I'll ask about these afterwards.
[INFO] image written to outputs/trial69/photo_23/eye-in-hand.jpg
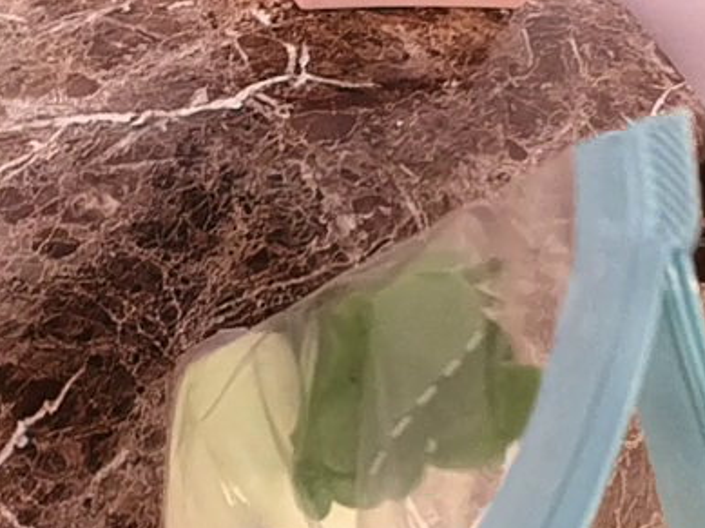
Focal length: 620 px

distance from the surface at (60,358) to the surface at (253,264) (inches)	4
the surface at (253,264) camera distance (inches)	11
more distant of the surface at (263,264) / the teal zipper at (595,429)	surface at (263,264)
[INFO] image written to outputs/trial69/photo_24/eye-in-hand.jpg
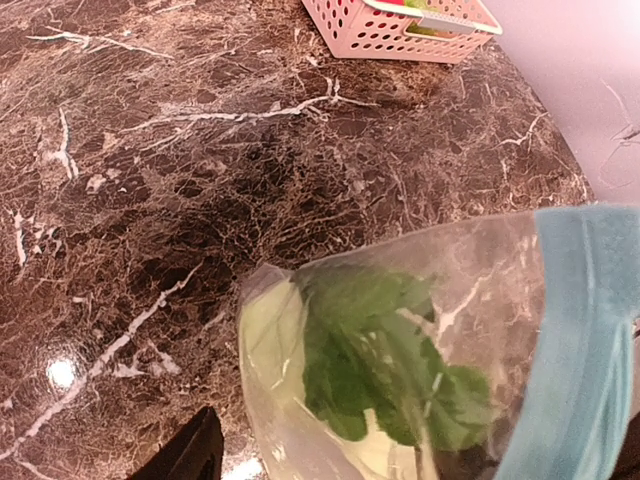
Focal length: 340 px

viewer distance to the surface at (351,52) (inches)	12
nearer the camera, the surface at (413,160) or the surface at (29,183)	surface at (29,183)
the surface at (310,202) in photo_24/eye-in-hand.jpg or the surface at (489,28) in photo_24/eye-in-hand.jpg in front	surface at (310,202) in photo_24/eye-in-hand.jpg
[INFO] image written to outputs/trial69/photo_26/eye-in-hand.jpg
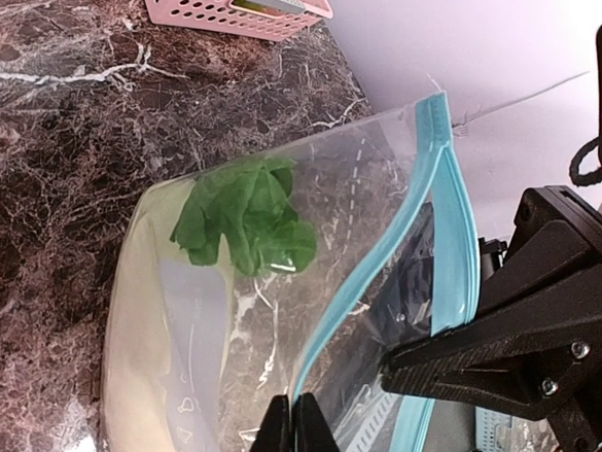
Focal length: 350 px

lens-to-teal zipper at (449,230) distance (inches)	4
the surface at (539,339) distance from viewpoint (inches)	3
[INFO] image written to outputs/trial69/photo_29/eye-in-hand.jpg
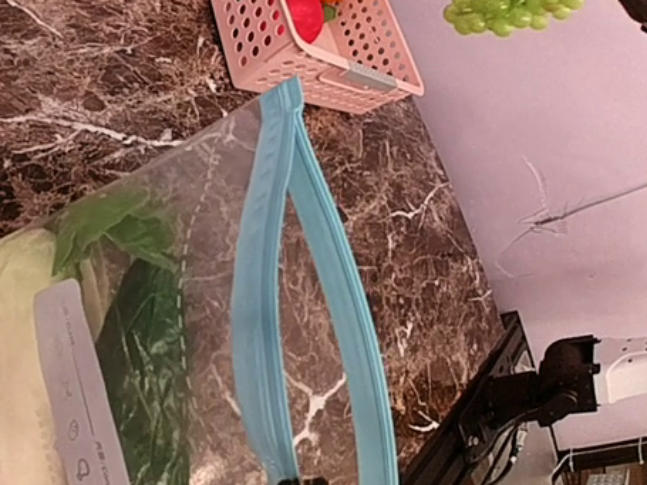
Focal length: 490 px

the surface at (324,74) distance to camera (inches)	16
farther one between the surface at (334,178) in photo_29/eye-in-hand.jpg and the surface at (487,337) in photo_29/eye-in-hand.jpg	surface at (487,337) in photo_29/eye-in-hand.jpg
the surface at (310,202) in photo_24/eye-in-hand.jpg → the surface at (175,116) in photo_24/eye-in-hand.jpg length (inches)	5
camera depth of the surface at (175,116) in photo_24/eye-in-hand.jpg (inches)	10
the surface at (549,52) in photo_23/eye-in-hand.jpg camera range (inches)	17
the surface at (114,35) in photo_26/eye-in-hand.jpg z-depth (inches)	9
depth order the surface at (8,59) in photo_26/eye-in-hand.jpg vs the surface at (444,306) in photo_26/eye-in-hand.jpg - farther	surface at (8,59) in photo_26/eye-in-hand.jpg
